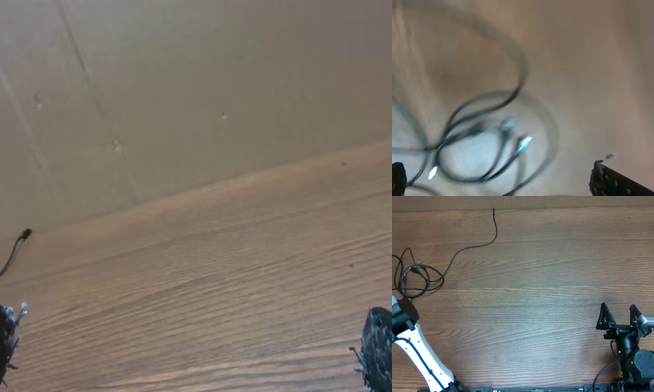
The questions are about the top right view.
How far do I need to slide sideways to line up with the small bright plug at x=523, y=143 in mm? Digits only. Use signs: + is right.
+44
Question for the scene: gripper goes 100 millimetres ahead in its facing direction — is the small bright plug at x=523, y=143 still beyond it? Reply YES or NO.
YES
